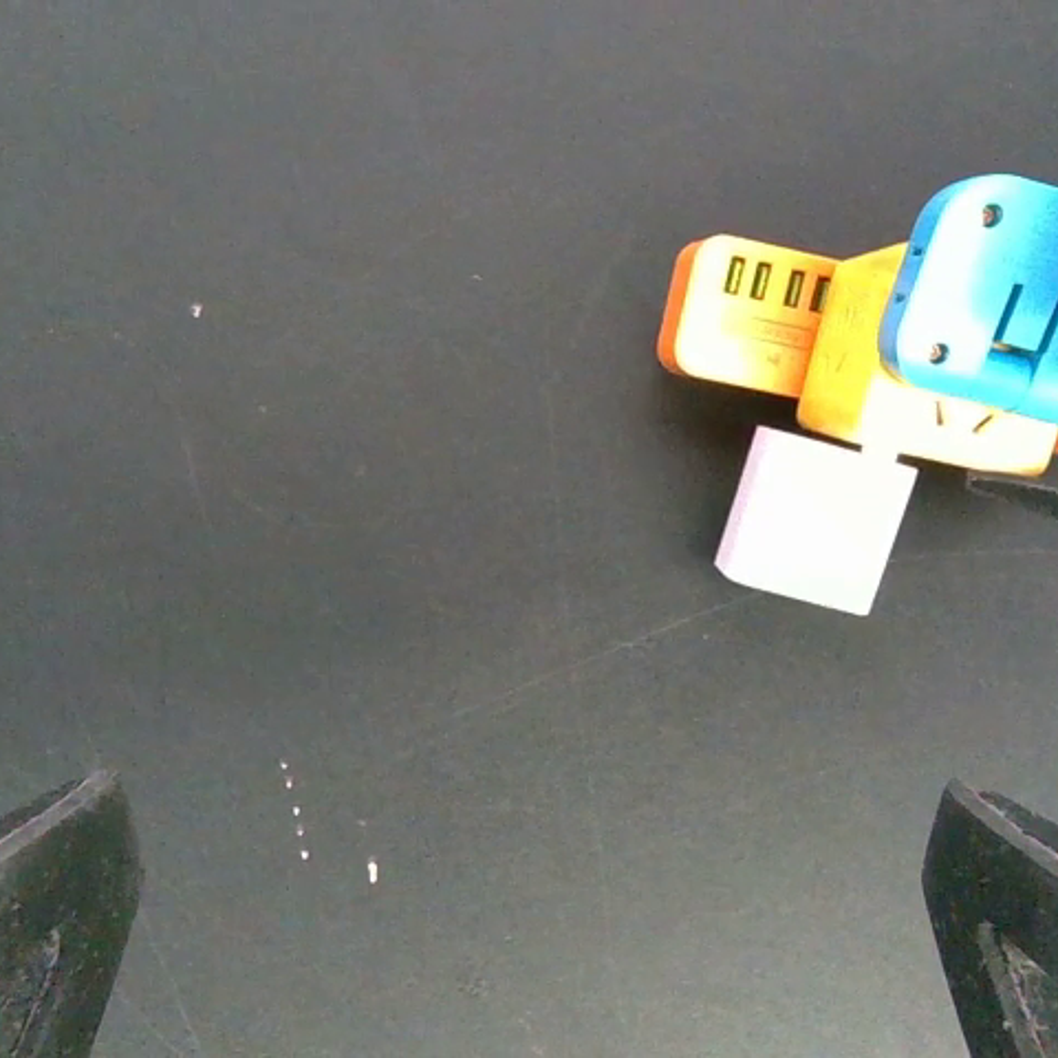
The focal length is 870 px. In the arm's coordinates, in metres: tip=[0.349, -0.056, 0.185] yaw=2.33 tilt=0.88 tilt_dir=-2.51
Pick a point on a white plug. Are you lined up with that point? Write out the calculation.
White plug: pixel (818, 508)
Going straight down, the gripper lands at: (447, 888)
Offset right in the picture ≈ 0.108 m
Offset up in the picture ≈ 0.111 m
Picture right, in the arm's axes = (cos(yaw), sin(yaw)) = (cos(2.33), sin(2.33)) = (-0.688, 0.725)
Picture up, in the arm's axes = (-sin(yaw), cos(yaw)) = (-0.725, -0.688)
Move = offset right × picture right + offset up × picture up = 0.108 × (-0.688, 0.725) + 0.111 × (-0.725, -0.688) = (-0.155, 0.002) m
Target = tip + move = (0.349, -0.056) + (-0.155, 0.002) = (0.194, -0.054) m
Length of the move = √((-0.155)² + 0.002²) = 0.155 m
Lined up (within 0.02 m)? 0.155 ≥ 0.02, so no
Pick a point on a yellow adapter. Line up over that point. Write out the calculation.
Yellow adapter: pixel (743, 307)
Going straight down, the gripper lands at: (447, 888)
Offset right in the picture ≈ 0.085 m
Offset up in the picture ≈ 0.177 m
Picture right, in the arm's axes = (cos(yaw), sin(yaw)) = (cos(2.33), sin(2.33)) = (-0.688, 0.725)
Picture up, in the arm's axes = (-sin(yaw), cos(yaw)) = (-0.725, -0.688)
Move = offset right × picture right + offset up × picture up = 0.085 × (-0.688, 0.725) + 0.177 × (-0.725, -0.688) = (-0.187, -0.060) m
Target = tip + move = (0.349, -0.056) + (-0.187, -0.060) = (0.162, -0.116) m
Length of the move = √((-0.187)² + (-0.060)²) = 0.196 m
Lined up before moving (within 0.02 m)? 0.196 ≥ 0.02, so no
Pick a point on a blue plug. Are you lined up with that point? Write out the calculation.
Blue plug: pixel (1034, 287)
Going straight down, the gripper lands at: (447, 888)
Offset right in the picture ≈ 0.136 m
Offset up in the picture ≈ 0.140 m
Picture right, in the arm's axes = (cos(yaw), sin(yaw)) = (cos(2.33), sin(2.33)) = (-0.688, 0.725)
Picture up, in the arm's axes = (-sin(yaw), cos(yaw)) = (-0.725, -0.688)
Move = offset right × picture right + offset up × picture up = 0.136 × (-0.688, 0.725) + 0.140 × (-0.725, -0.688) = (-0.195, 0.002) m
Target = tip + move = (0.349, -0.056) + (-0.195, 0.002) = (0.154, -0.054) m
Length of the move = √((-0.195)² + 0.002²) = 0.195 m
Lined up (within 0.02 m)? 0.195 ≥ 0.02, so no
